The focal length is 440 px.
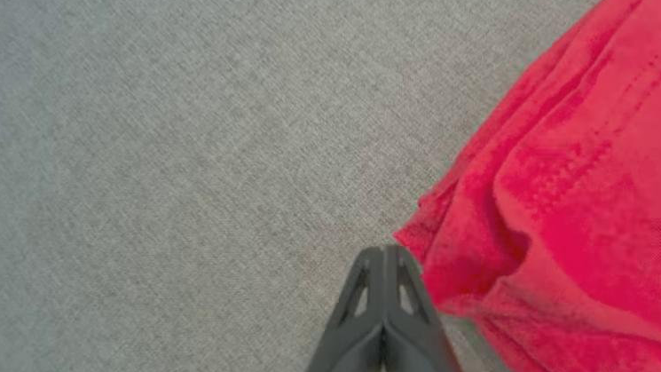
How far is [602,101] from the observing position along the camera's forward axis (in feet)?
0.355

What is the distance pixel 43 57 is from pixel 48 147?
43mm

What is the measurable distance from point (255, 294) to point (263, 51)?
9.9cm

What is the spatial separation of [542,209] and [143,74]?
167mm

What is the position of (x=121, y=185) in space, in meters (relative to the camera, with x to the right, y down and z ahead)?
(-0.085, 0.000, 0.185)

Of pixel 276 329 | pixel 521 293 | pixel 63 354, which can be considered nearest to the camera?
pixel 521 293

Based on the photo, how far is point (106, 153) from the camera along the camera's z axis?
190 millimetres

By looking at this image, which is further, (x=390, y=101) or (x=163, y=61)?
(x=163, y=61)

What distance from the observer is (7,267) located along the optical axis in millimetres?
193

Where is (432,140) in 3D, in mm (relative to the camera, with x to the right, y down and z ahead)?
(39, -17, 166)

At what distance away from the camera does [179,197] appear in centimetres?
17.9

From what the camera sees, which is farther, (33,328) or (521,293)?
(33,328)

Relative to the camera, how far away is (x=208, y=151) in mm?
181

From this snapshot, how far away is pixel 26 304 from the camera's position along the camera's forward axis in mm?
187

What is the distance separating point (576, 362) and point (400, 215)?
2.98 inches

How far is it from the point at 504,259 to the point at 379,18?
0.121 m

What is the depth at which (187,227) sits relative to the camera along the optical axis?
17.5 cm

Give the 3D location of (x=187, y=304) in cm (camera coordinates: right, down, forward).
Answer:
(-5.4, 4.5, 16.8)

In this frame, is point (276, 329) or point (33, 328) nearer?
point (276, 329)

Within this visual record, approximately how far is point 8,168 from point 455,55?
197 mm

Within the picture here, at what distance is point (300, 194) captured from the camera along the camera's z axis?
0.555 ft

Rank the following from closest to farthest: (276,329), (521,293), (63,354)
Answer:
1. (521,293)
2. (276,329)
3. (63,354)

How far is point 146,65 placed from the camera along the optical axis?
19.6 cm
